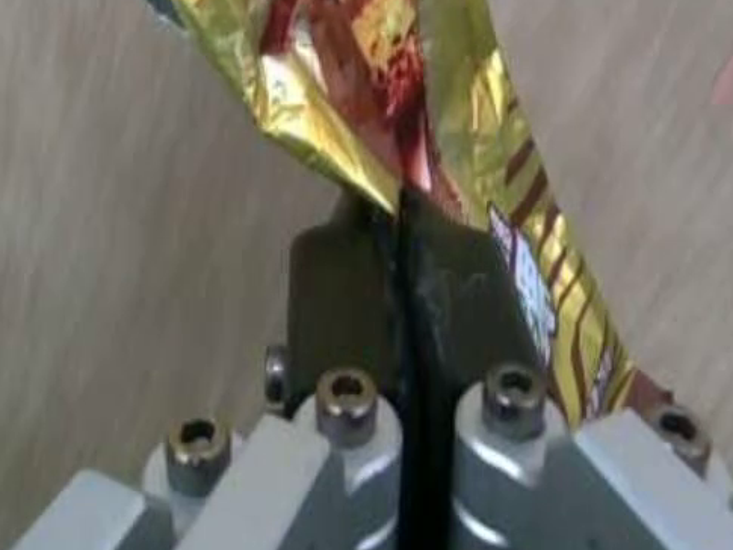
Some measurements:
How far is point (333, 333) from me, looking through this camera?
Approximately 108 millimetres
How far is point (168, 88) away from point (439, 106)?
Approximately 95 millimetres
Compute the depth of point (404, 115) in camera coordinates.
Approximately 125 millimetres
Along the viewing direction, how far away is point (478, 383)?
Approximately 102 millimetres
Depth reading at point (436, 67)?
Approximately 127 millimetres
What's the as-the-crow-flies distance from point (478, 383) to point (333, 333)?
Approximately 21 millimetres
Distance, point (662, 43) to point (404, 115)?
Approximately 153 millimetres
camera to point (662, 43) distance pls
Approximately 244 millimetres
